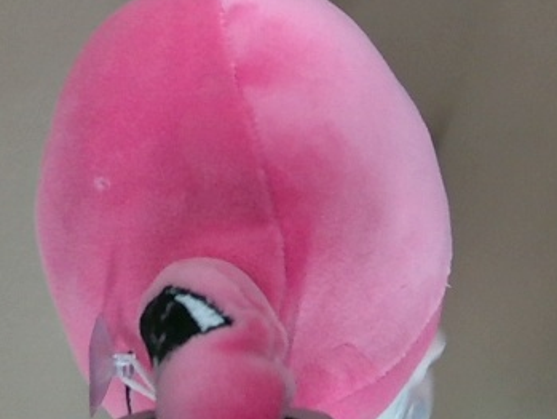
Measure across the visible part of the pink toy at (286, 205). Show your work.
Physical span ≈ 13.5 cm
Edge pixels: (69, 336), (424, 124)
Span in the image = √((424 - 69)² + (336 - 124)²) = 413 px
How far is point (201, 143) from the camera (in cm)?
18.1
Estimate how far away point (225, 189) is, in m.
0.179
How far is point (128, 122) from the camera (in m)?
0.186
